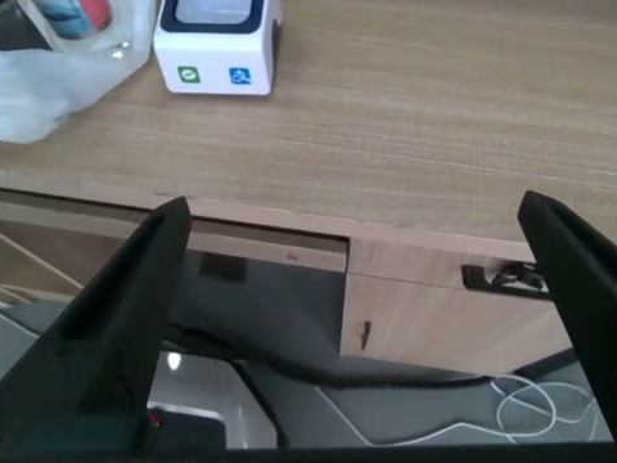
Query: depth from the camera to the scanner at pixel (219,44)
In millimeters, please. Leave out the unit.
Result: 353
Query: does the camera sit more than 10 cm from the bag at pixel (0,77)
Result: Yes.
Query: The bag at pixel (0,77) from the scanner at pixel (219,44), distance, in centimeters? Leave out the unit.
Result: 17.0
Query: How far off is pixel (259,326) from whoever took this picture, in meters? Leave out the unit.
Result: 0.986
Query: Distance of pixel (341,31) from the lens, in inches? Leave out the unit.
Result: 17.3
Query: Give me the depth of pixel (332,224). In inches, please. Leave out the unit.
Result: 13.7
